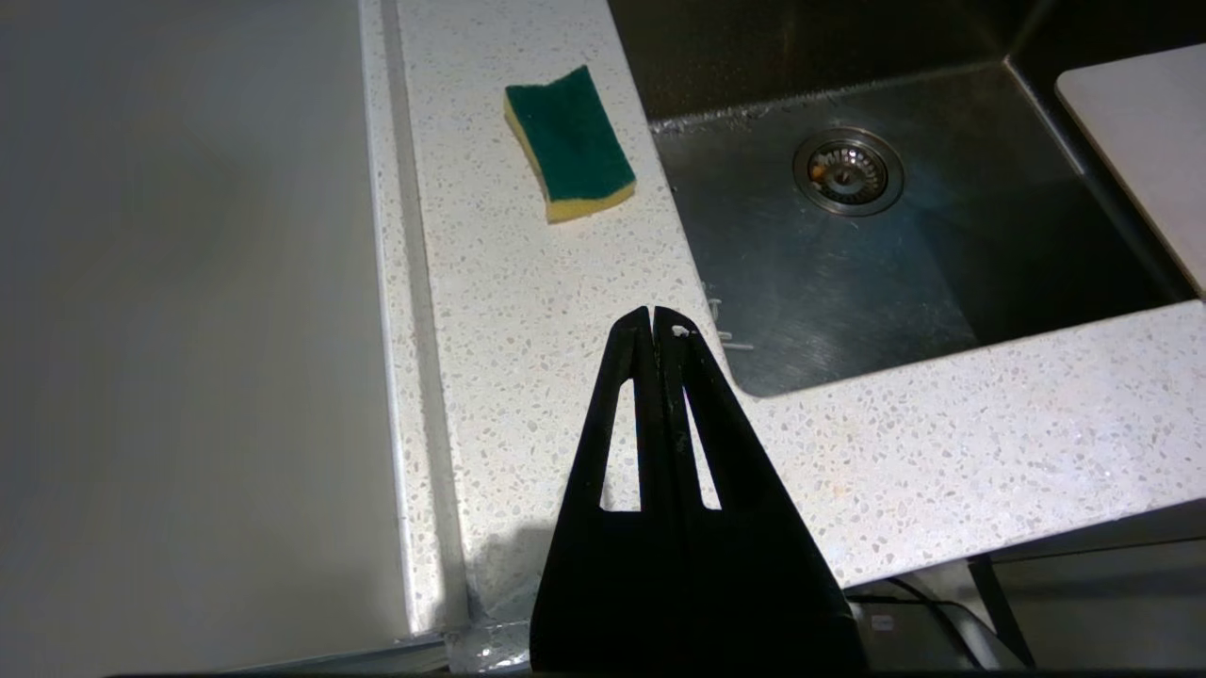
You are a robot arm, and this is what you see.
Q1. Check whether the sponge measures more than 10 cm from side to side.
A1. No

